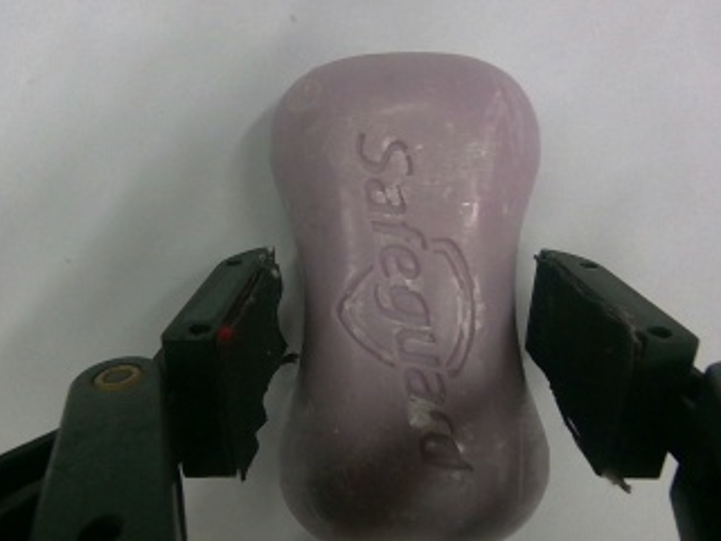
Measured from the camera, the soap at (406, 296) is 3 inches away.
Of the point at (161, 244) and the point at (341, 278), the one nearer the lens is the point at (341, 278).
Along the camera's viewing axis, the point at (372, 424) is 3 inches out.
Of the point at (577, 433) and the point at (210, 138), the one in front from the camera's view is the point at (577, 433).
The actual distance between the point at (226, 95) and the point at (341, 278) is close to 2 inches.
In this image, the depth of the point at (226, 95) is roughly 4 inches.
